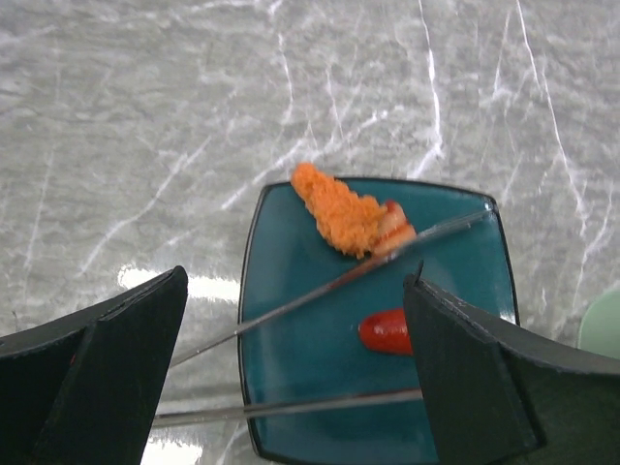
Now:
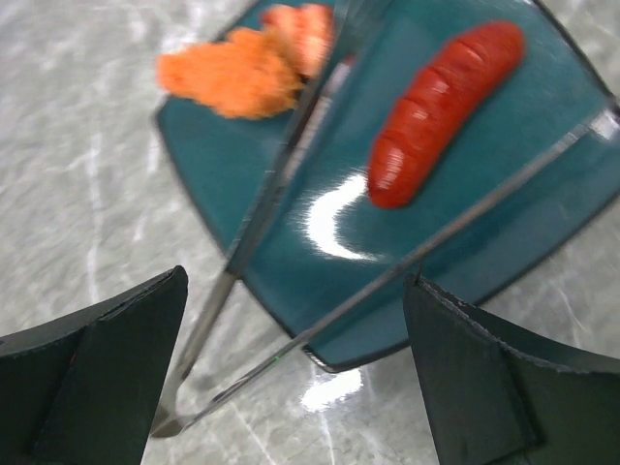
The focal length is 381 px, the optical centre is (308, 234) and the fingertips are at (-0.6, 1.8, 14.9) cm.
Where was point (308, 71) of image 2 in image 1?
[377, 249]
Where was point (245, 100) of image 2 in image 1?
[343, 237]
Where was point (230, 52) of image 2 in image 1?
[355, 203]
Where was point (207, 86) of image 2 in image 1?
[325, 208]
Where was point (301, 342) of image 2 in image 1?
[249, 413]
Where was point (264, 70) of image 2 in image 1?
[365, 229]
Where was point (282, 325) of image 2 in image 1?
[244, 388]
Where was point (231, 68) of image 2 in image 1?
[348, 211]
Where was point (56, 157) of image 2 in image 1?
[155, 137]
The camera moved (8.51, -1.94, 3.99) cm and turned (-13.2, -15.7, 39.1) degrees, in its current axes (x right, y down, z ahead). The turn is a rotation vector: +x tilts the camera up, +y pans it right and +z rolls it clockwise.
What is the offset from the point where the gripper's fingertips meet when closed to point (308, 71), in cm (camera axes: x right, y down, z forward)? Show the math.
Same point in image 1: (377, 249)
Lens distortion: small
Corrected for the turn = (377, 249) rotated by (13.2, 15.7, -39.1) degrees = (451, 73)
Parallax in x = 451 - 308 = 143 px
Pixels from centre = 451 - 308 = 143 px
Depth = (focal length * move right - pixels from centre * move ahead) / parallax = (381 * 8.51 - 143 * 3.99) / 143 = (3242.31 - 570.57) / 143 = 2671.74 / 143 = 18.7 cm
Right of the camera = (x - centre x) * depth / focal length = (308 - 308) * 18.7 / 381 = 0.0 cm
Down from the camera = (y - centre y) * depth / focal length = (71 - 234) * 18.7 / 381 = -8.0 cm
Offset = (right, down, depth) - fingertips = (0.0, -8.0, 18.7) - (-0.6, 1.8, 14.9) = (0.6, -9.8, 3.8) cm
Is that point where the fingertips would close? no
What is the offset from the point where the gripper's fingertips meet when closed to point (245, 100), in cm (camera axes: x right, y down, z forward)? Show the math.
Same point in image 1: (343, 237)
Lens distortion: small
Corrected for the turn = (343, 237) rotated by (13.2, 15.7, -39.1) degrees = (411, 90)
Parallax in x = 411 - 245 = 166 px
Pixels from centre = 411 - 308 = 103 px
Depth = (focal length * move right - pixels from centre * move ahead) / parallax = (381 * 8.51 - 103 * 3.99) / 166 = (3242.31 - 410.97) / 166 = 2831.34 / 166 = 17.1 cm
Right of the camera = (x - centre x) * depth / focal length = (245 - 308) * 17.1 / 381 = -2.8 cm
Down from the camera = (y - centre y) * depth / focal length = (100 - 234) * 17.1 / 381 = -6.0 cm
Offset = (right, down, depth) - fingertips = (-2.8, -6.0, 17.1) - (-0.6, 1.8, 14.9) = (-2.2, -7.8, 2.2) cm
Is that point where the fingertips would close? no
